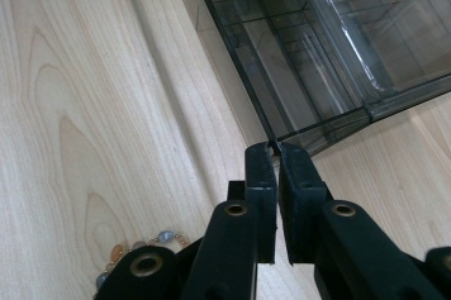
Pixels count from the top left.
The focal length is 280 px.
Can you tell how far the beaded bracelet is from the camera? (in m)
Roughly 0.175 metres from the viewpoint.
